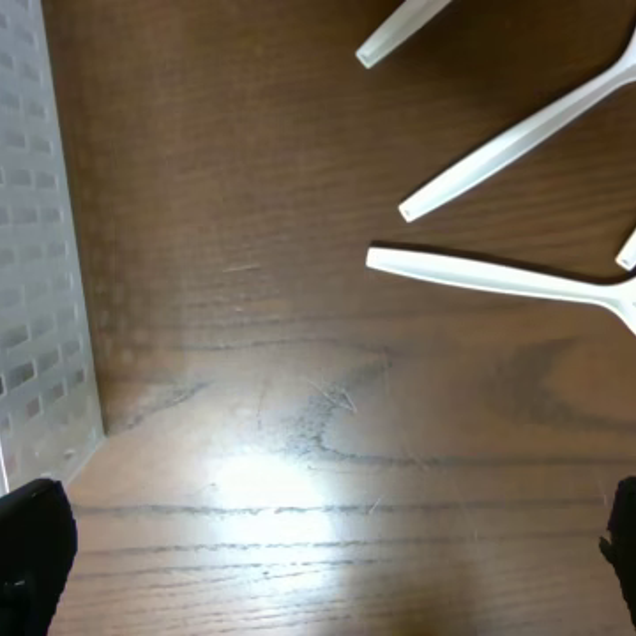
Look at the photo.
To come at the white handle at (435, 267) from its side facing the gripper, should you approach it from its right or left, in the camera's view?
left
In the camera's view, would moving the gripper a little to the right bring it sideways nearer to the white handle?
yes
